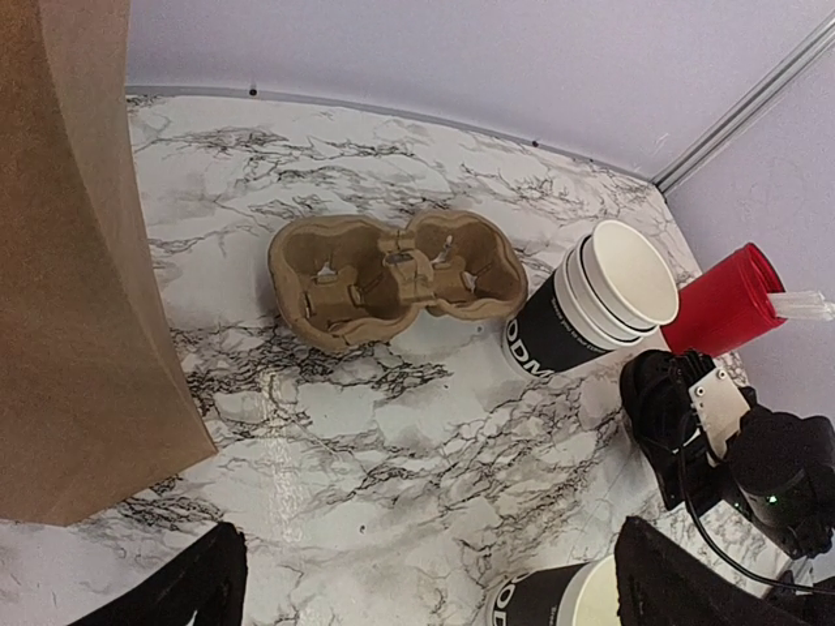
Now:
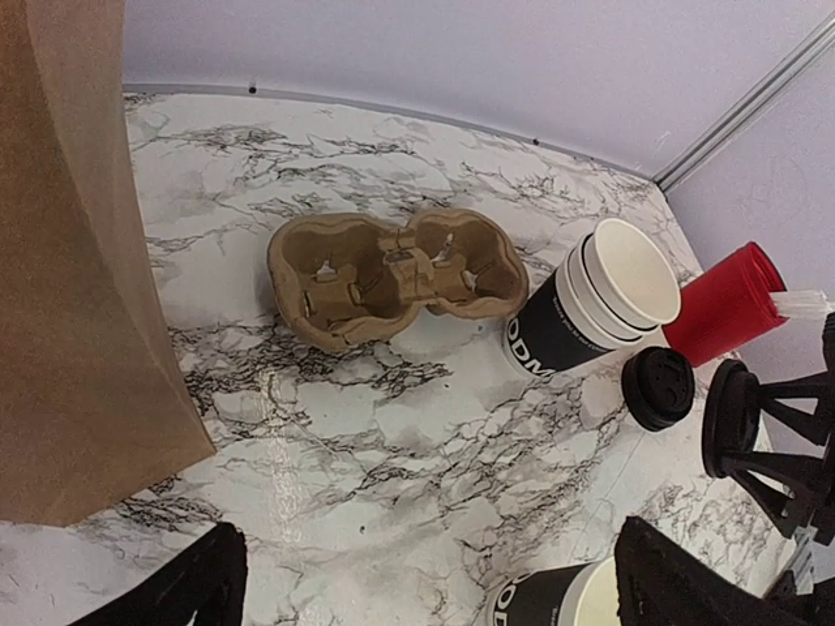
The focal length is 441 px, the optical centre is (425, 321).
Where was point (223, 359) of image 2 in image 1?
[224, 359]
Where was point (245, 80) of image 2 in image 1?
[246, 82]
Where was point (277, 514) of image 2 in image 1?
[277, 514]
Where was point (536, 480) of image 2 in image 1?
[536, 480]
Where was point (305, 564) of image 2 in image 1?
[306, 563]
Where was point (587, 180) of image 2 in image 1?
[586, 182]
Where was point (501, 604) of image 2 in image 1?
[500, 603]
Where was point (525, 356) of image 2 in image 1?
[524, 357]
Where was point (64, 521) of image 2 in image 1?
[66, 520]
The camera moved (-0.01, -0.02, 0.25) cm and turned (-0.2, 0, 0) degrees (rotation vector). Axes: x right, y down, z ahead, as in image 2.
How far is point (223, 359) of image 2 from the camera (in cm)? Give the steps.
Match in image 1: (224, 359)
Lens distortion: too large to triangulate
Depth ≈ 28.4 cm
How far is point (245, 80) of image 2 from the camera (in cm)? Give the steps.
Match in image 1: (246, 82)
Lens distortion: too large to triangulate
Depth ≈ 42.4 cm
